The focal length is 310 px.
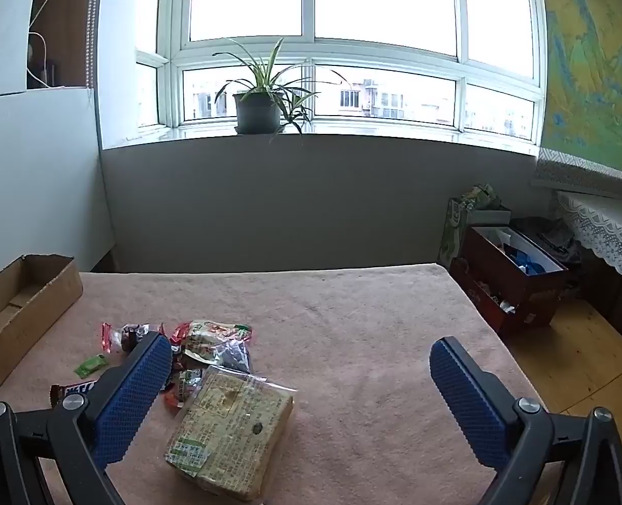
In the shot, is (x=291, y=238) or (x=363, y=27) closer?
(x=291, y=238)

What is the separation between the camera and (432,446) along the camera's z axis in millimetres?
232

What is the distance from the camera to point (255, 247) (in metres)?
0.951

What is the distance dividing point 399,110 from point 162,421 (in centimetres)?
172.2

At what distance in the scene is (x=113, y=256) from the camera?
0.906m

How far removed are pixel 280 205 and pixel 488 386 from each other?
2.821 feet

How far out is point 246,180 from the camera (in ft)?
2.832

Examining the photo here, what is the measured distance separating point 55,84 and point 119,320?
820 mm

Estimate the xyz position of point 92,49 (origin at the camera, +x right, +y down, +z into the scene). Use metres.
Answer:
(-0.635, -0.595, 0.602)

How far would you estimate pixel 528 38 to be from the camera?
1.328 meters

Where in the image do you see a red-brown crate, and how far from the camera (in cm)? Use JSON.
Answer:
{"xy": [514, 276], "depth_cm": 65.7}

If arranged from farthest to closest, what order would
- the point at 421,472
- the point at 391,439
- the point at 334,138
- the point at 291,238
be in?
1. the point at 291,238
2. the point at 334,138
3. the point at 391,439
4. the point at 421,472

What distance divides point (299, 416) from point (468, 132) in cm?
182.6

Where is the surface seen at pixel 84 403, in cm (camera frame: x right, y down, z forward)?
(-6.0, 4.1, 6.0)

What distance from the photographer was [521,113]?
1.568 metres

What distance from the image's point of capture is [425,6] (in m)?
1.264

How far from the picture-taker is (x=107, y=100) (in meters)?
0.744

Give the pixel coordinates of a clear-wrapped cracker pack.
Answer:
(232, 434)

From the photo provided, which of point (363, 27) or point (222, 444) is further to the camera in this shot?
point (363, 27)
